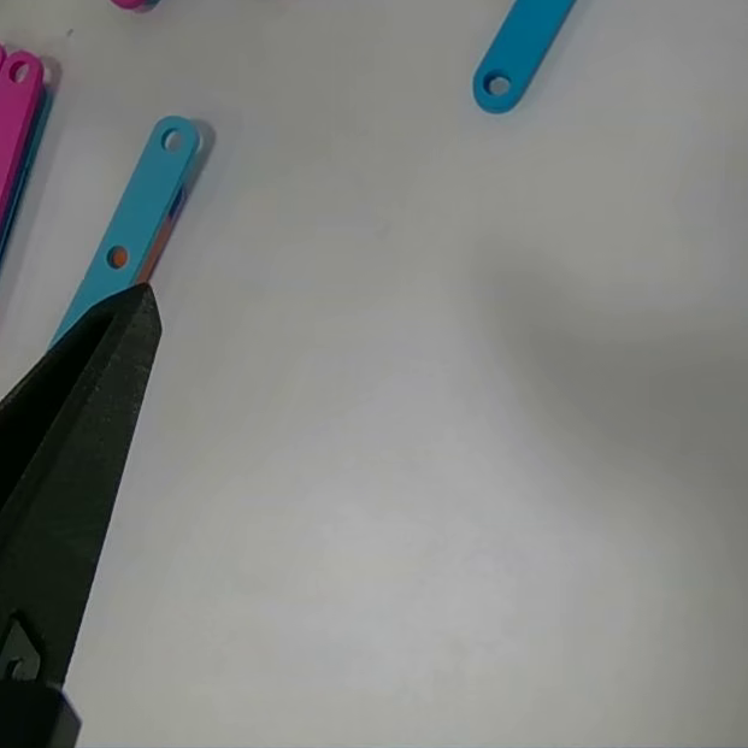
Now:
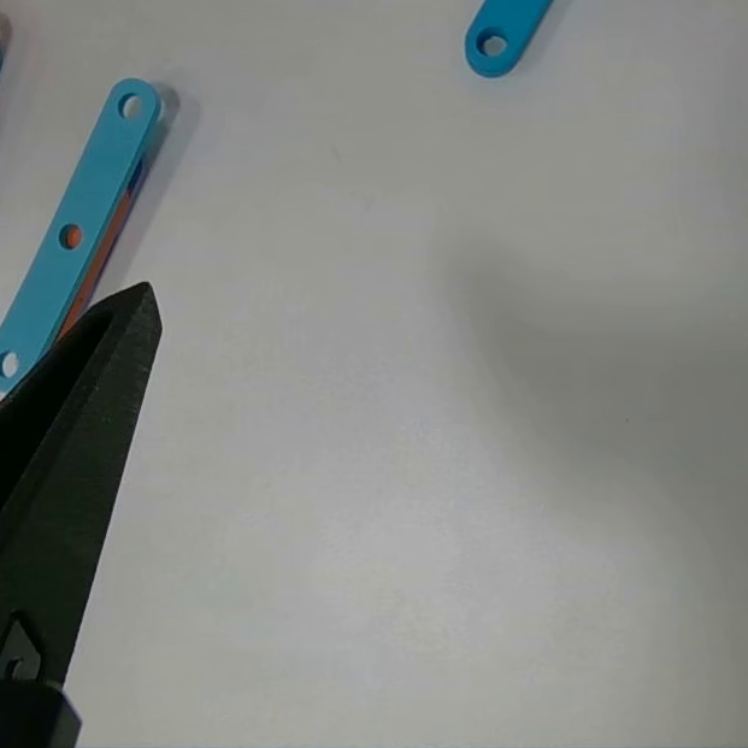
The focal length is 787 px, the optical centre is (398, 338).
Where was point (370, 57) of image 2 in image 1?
[387, 96]
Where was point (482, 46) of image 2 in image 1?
[488, 86]
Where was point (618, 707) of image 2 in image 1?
[617, 676]
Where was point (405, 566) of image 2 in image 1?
[423, 552]
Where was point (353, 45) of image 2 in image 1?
[372, 85]
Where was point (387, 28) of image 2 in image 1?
[402, 70]
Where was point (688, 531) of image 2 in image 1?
[677, 515]
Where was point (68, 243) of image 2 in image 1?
[115, 263]
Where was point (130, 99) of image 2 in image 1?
[172, 133]
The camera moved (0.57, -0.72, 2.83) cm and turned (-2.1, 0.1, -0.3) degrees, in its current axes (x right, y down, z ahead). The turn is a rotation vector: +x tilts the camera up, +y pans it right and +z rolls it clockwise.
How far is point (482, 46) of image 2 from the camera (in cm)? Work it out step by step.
Match in image 1: (488, 86)
Lens distortion: small
Without the rotation = (488, 86) rotated by (2.1, -0.1, 0.3) degrees = (489, 54)
Parallax in y = 54 - 46 = 8 px, too small to triangulate
Depth by eye ≈ 25.3 cm
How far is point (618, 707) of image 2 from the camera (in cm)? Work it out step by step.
Match in image 1: (617, 676)
Lens distortion: small
Without the rotation = (617, 676) rotated by (2.1, -0.1, 0.3) degrees = (611, 643)
Parallax in y = 643 - 707 = -64 px
Pixels from centre = 643 - 338 = 305 px
Depth = (focal length * move down - pixels from centre * move ahead) / parallax = (787 * (-0.72) - 305 * 2.83) / (-64) = (-566.64 - 863.15) / (-64) = -1429.79 / (-64) = 22.3 cm
